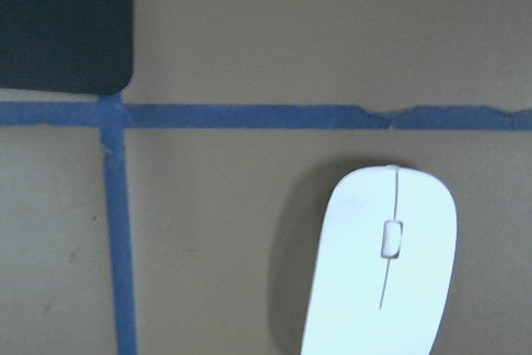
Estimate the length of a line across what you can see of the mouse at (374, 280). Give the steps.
Physical size ≈ 5.6 cm
Edges: (314, 270), (446, 293)
Size in pixels = √((446 − 314)² + (293 − 270)²) = 134 px
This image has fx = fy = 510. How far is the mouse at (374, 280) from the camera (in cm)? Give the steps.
Distance = focal length × physical size ÷ size in pixels = 510 × 5.6 ÷ 134 = 21.3 cm
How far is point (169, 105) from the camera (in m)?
0.206
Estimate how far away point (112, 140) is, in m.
0.212
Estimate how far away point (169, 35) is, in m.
0.197
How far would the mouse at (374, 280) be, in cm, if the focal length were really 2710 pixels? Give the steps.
Distance = focal length × physical size ÷ size in pixels = 2710 × 5.6 ÷ 134 = 113.3 cm
